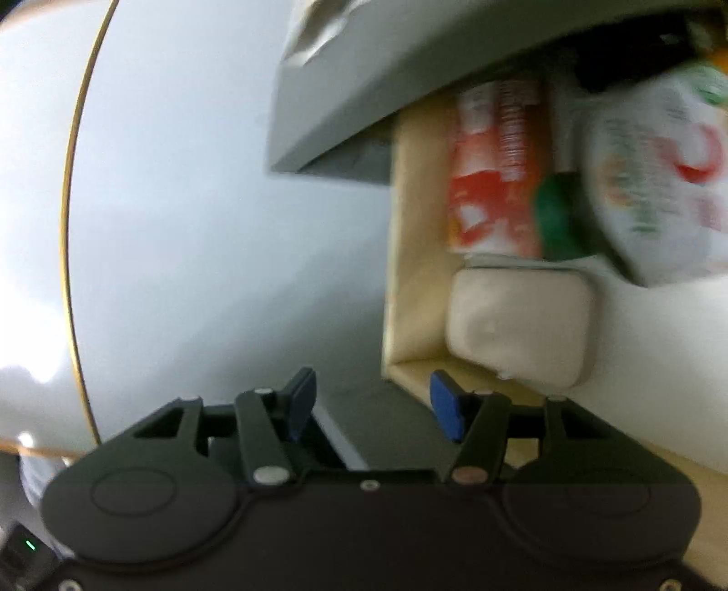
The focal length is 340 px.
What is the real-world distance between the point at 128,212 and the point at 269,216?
0.191 meters

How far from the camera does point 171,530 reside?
0.127ft

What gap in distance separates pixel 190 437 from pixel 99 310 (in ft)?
1.409

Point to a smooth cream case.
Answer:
[519, 325]

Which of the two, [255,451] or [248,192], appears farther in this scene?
[248,192]

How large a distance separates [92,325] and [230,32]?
0.425 m

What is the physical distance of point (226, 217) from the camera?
15.51 inches

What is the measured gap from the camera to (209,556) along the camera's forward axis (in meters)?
0.037

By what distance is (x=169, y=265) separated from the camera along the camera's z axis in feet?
1.241

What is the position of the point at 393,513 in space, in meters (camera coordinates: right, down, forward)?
(0.004, 0.035, 0.049)

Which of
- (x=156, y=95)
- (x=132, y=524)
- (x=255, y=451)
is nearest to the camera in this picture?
(x=132, y=524)

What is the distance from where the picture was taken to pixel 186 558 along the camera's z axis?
0.035 m

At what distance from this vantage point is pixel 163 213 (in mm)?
356

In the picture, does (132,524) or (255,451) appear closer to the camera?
(132,524)

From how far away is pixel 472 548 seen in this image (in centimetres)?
4.1

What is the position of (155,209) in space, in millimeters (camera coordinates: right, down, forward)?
(-268, -119, 349)

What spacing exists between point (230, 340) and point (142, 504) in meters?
0.432

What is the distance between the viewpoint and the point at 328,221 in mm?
453
